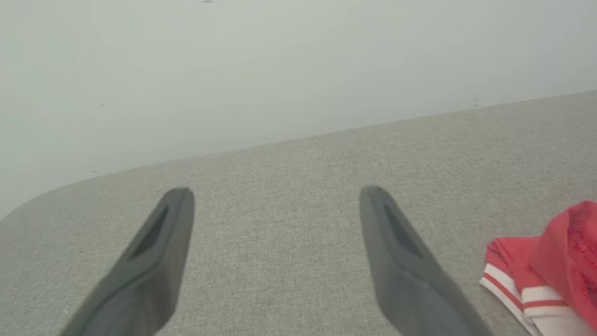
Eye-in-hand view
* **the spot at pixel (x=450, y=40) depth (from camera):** 617mm
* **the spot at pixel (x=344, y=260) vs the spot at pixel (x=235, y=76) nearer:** The spot at pixel (x=344, y=260)
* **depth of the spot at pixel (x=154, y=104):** 667mm
